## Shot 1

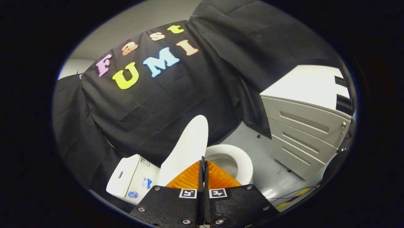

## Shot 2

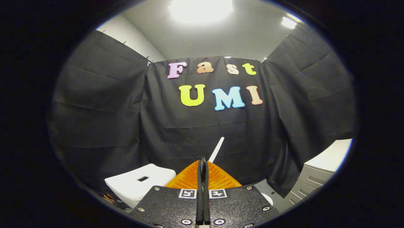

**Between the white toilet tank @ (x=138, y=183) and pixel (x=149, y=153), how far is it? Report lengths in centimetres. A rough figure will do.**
72 cm

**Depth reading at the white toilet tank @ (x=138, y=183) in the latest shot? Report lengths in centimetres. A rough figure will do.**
26 cm

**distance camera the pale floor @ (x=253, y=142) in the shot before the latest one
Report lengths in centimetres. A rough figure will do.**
85 cm

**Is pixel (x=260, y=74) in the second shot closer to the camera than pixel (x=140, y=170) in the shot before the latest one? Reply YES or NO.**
NO

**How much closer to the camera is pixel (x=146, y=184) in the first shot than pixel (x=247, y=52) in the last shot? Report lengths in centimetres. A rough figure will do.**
183 cm

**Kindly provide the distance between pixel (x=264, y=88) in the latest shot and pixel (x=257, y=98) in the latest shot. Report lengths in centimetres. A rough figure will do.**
22 cm

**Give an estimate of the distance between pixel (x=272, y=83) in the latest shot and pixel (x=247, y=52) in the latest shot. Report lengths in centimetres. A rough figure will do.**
184 cm

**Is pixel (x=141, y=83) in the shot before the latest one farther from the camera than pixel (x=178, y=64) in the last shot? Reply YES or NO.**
NO

